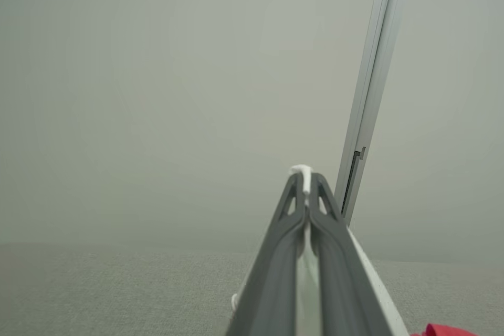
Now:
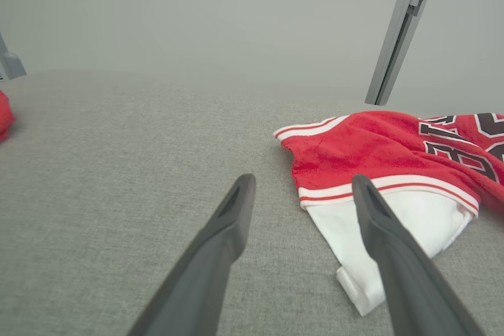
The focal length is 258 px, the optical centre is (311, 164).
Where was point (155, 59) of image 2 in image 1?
[109, 208]
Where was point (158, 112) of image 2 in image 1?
[89, 331]
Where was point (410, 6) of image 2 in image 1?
[356, 151]
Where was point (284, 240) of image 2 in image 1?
out of view
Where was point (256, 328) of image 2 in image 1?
out of view
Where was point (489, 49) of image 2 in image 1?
[429, 181]
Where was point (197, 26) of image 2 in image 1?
[157, 178]
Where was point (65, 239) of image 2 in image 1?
out of view
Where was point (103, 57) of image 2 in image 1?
[53, 207]
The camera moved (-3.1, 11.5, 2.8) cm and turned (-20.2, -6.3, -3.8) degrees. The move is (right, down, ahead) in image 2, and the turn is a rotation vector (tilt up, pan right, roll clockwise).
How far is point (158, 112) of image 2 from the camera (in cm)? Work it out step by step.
Same point in image 1: (89, 331)
Lens distortion: too large to triangulate
Depth by eye ≈ 28.7 cm
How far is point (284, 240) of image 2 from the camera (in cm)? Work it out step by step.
Same point in image 1: out of view, so can't triangulate
Depth by eye ≈ 18.0 cm
